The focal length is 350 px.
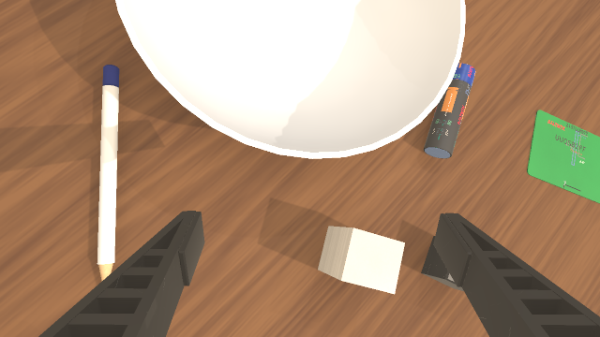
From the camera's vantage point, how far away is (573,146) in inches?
11.02

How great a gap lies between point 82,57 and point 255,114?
0.328 feet

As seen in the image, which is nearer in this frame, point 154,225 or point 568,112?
point 154,225

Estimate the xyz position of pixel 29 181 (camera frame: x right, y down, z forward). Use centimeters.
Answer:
(-13.9, 0.6, 18.2)

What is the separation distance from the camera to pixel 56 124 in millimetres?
189

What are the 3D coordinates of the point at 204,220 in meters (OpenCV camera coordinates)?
(-0.054, 0.030, 0.202)

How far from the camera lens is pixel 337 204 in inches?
8.80

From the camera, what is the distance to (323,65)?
0.229 meters

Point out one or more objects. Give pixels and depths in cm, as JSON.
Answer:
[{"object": "bowl", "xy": [302, 66], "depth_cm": 22.5}, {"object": "pen", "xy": [108, 170], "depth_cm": 18.5}, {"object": "card", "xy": [565, 156], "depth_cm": 27.7}, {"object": "battery", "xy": [450, 113], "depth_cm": 23.4}, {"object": "block", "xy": [362, 258], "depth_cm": 18.2}]

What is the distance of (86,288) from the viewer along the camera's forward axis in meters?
0.182

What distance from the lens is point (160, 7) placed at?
0.185 meters

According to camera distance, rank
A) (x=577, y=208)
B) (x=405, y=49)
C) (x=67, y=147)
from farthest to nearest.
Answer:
(x=577, y=208) > (x=405, y=49) > (x=67, y=147)

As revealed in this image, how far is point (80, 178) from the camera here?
18.8 cm

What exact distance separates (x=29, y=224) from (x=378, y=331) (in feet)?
0.667

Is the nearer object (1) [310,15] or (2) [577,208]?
(1) [310,15]

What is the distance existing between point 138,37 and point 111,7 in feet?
0.236

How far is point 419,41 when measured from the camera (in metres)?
0.219

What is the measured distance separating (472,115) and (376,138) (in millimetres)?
118
